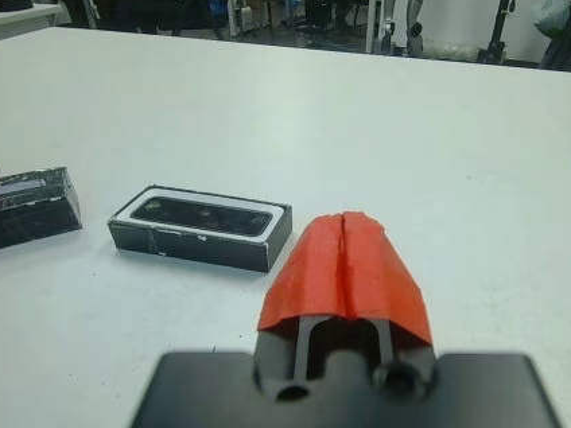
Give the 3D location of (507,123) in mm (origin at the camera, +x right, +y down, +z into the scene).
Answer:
(242, -100, 426)

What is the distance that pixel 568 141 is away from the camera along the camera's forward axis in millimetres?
382

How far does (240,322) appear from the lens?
0.692ft

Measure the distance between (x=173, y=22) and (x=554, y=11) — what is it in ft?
7.779

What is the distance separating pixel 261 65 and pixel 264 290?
19.01 inches

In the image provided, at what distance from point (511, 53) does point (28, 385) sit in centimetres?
371.6

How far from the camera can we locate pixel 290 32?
3.775 meters

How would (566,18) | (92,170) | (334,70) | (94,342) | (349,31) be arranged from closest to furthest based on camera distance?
1. (94,342)
2. (92,170)
3. (334,70)
4. (566,18)
5. (349,31)

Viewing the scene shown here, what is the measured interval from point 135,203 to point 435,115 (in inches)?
13.20

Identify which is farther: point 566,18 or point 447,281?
point 566,18

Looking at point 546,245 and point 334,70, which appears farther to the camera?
point 334,70

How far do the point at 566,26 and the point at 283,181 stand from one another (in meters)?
3.027

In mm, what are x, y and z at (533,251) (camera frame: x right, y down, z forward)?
(163, 23, 245)

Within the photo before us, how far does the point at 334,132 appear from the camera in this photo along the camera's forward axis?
419 millimetres

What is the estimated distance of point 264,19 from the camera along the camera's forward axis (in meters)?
3.934

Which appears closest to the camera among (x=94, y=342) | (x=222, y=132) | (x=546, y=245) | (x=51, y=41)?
(x=94, y=342)

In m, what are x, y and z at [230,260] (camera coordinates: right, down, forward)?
(-0.032, 0.028, 0.246)

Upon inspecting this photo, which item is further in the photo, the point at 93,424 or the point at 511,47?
the point at 511,47

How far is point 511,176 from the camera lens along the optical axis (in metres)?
0.328

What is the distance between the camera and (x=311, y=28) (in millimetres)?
3891

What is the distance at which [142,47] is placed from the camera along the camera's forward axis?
0.730m

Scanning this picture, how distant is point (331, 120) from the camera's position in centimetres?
44.9

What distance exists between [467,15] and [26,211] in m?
3.710
